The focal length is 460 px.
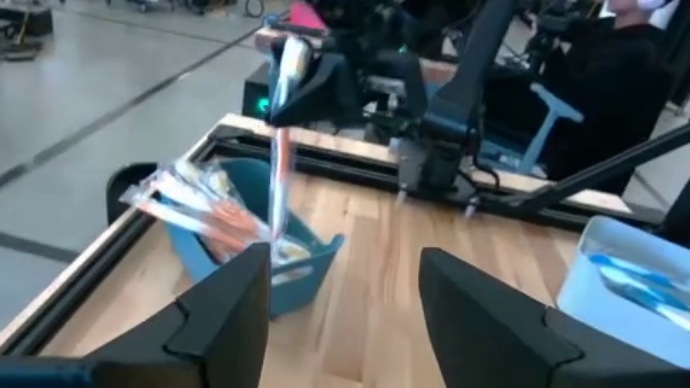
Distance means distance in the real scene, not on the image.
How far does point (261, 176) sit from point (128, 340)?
20.60 inches

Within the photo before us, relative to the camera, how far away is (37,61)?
3.518m

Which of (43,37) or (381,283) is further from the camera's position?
(43,37)

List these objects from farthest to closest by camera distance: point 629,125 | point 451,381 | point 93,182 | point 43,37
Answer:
point 43,37
point 93,182
point 629,125
point 451,381

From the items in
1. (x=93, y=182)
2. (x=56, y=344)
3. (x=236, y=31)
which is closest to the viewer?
(x=56, y=344)

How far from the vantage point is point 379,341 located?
0.469m

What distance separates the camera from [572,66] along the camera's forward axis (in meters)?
1.958

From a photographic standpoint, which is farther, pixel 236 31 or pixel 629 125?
pixel 236 31

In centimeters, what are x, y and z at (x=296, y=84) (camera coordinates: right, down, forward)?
(-4.4, -9.8, 41.1)

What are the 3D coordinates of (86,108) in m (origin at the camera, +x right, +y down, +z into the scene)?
(-1.734, -0.572, 2.938)

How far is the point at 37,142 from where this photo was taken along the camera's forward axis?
245.0 centimetres

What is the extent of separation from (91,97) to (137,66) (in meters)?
0.831

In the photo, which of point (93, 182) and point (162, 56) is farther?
point (162, 56)

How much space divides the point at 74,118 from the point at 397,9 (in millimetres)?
2966

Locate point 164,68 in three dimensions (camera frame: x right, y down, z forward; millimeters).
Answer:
(-1575, -1091, 3886)

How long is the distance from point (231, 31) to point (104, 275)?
208.17 inches

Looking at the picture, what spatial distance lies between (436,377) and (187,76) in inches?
152.91

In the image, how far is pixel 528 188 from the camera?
0.841 meters

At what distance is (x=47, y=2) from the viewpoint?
15.967 ft

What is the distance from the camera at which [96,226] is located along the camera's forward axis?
1919 mm

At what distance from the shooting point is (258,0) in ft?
18.894

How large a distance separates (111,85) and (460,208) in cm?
337.1

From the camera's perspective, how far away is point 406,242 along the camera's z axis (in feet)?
2.093
